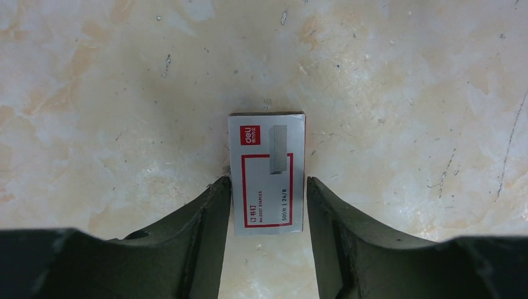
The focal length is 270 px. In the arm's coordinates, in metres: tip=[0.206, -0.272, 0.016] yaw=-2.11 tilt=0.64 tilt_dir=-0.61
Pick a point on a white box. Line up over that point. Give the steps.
White box: pixel (266, 143)
Where the gripper would land: (268, 184)
Offset right in the picture ≈ -0.001 m
Offset up in the picture ≈ 0.025 m
Picture right, in the arm's axes = (cos(yaw), sin(yaw)) = (cos(-2.11), sin(-2.11)) = (-0.513, -0.858)
Picture up, in the arm's axes = (-sin(yaw), cos(yaw)) = (0.858, -0.513)
Move = offset right × picture right + offset up × picture up = -0.001 × (-0.513, -0.858) + 0.025 × (0.858, -0.513) = (0.022, -0.012) m
Goal = tip + move = (0.206, -0.272) + (0.022, -0.012) = (0.228, -0.284) m
Length of the move = √(0.022² + (-0.012)²) = 0.025 m
Lined up already (within 0.02 m)? 0.025 ≥ 0.02, so no
